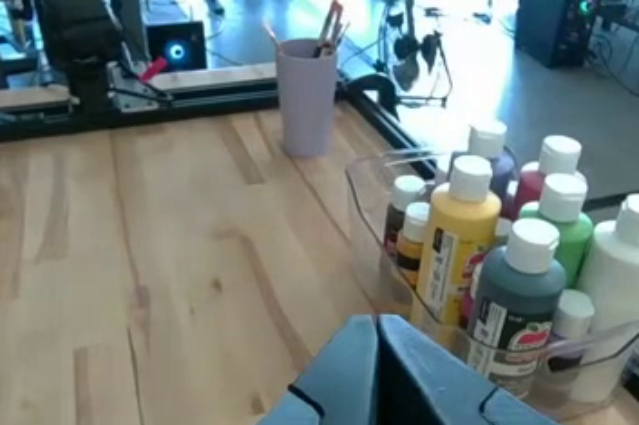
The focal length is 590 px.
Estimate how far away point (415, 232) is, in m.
0.463
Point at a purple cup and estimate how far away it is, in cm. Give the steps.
Position in the image: (306, 75)
Endpoints: (305, 38), (305, 156)
Apparent span = 156 − 38 = 118 px
Real span ≈ 14.3 cm
Distance from the camera = focal length × real span / apparent span = 590 × 14.3 / 118 = 71.5 cm
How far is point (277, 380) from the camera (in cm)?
45.4
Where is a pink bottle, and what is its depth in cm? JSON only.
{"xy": [560, 152], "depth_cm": 42.1}
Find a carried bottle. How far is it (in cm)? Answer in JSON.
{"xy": [563, 188], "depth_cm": 37.5}
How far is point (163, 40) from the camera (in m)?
2.028
